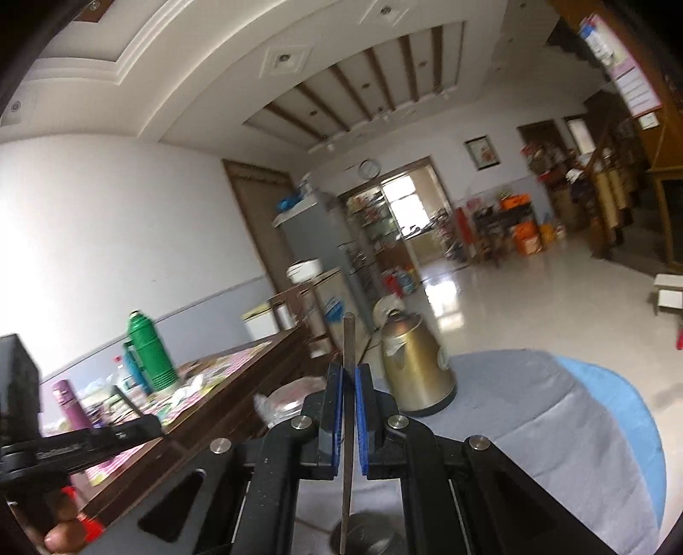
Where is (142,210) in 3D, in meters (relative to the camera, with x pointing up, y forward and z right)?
(0.663, 1.397, -1.476)

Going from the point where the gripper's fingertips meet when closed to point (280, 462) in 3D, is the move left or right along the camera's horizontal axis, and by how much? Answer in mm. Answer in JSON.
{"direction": "left", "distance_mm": 19}

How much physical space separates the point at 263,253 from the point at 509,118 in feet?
15.04

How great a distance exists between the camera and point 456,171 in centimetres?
374.2

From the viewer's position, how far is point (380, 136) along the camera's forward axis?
390.4cm

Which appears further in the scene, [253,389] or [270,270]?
[270,270]

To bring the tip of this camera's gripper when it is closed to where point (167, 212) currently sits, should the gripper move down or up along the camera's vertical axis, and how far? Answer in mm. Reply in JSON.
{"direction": "up", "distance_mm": 730}

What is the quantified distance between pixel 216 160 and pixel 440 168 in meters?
3.43

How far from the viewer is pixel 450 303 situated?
9.427 ft

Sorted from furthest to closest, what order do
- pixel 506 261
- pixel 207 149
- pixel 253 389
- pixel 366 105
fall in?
pixel 506 261 → pixel 366 105 → pixel 207 149 → pixel 253 389

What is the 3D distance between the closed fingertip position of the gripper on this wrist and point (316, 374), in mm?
950

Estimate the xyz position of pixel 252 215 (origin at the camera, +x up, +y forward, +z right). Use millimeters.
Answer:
(943, 2644, -1024)

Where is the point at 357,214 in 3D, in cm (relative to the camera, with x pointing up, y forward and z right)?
(155.7, 450.6, 20.8)

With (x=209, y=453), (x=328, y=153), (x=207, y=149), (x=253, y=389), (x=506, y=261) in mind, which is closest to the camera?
(x=209, y=453)

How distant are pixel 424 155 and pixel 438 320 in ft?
9.77

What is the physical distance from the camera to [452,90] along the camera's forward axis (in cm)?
273.7

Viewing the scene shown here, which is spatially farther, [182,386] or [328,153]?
[328,153]

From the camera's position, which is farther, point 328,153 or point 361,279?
point 328,153

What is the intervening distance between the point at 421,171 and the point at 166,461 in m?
4.88

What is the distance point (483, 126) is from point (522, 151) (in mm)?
805

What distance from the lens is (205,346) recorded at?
164.8cm

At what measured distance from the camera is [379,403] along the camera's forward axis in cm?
8.9

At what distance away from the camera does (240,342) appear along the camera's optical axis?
6.474 ft

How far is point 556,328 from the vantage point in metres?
1.38

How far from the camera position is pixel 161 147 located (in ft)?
5.33

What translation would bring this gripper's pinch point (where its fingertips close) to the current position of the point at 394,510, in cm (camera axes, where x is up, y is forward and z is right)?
(-28.9, 17.8, 7.5)

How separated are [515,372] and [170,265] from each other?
1997 millimetres
